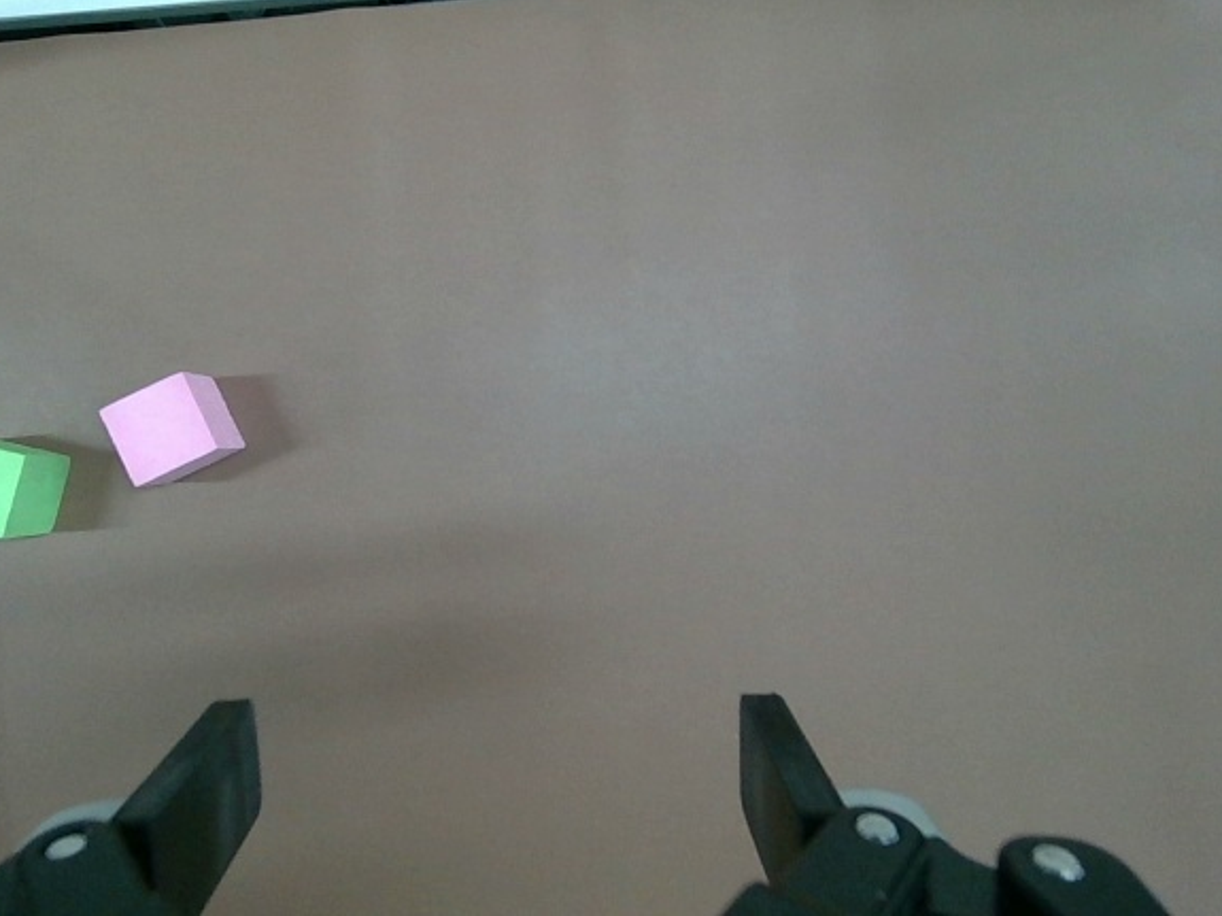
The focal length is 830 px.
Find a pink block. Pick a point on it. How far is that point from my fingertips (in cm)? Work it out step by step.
Where the fingertips would meet: at (501, 708), depth ≈ 16.4 cm
Pink block: at (171, 428), depth ≈ 55.9 cm
Ahead = object depth - fingertip depth = 55.9 - 16.4 = 39.5 cm
Right of the fingertips ≈ -25.2 cm
Down from the fingertips ≈ -4.7 cm
Distance = sqrt(ahead^2 + right^2 + down^2) = sqrt(39.5^2 + (-25.2)^2 + (-4.7)^2) = 47.1 cm
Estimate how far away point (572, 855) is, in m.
0.614
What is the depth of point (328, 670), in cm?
61.5
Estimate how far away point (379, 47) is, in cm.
63.2
